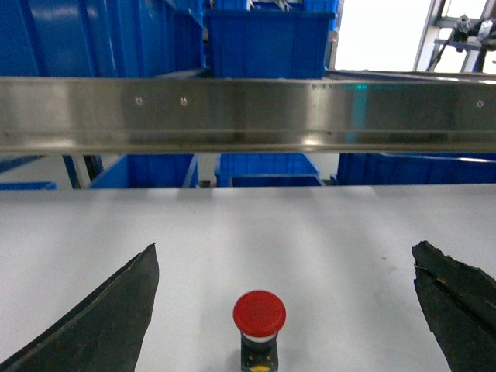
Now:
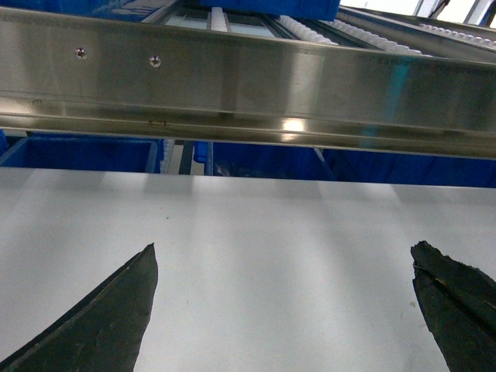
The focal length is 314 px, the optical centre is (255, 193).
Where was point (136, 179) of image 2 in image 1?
[171, 191]
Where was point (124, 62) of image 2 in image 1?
[165, 102]
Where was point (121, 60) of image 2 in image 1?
[164, 102]
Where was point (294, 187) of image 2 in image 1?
[291, 191]
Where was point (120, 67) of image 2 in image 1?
[163, 106]
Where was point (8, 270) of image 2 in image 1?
[88, 245]
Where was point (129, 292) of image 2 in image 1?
on the gripper
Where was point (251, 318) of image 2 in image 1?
[257, 267]
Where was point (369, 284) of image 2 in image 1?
[349, 247]
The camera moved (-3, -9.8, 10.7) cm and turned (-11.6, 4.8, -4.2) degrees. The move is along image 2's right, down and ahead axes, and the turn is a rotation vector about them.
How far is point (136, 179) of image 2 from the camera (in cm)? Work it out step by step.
Same point in image 1: (171, 191)
Lens distortion: small
Corrected for the turn = (171, 191) rotated by (11.6, -4.8, 4.2) degrees = (142, 118)
Disparity in y = 118 - 179 = -61 px
Pixels from centre = 118 - 193 = -75 px
Depth = (focal length * move down - pixels from centre * move ahead) / disparity = (314 * (-9.8) - (-75) * 10.7) / (-61) = (-3077.2 - (-802.5)) / (-61) = -2274.7 / (-61) = 37.3 cm
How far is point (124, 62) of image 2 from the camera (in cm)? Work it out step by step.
Same point in image 1: (165, 102)
Lens distortion: small
Corrected for the turn = (165, 102) rotated by (11.6, -4.8, 4.2) degrees = (136, 15)
Disparity in y = 15 - 62 = -47 px
Pixels from centre = 15 - 193 = -178 px
Depth = (focal length * move down - pixels from centre * move ahead) / disparity = (314 * (-9.8) - (-178) * 10.7) / (-47) = (-3077.2 - (-1904.6)) / (-47) = -1172.6 / (-47) = 24.9 cm
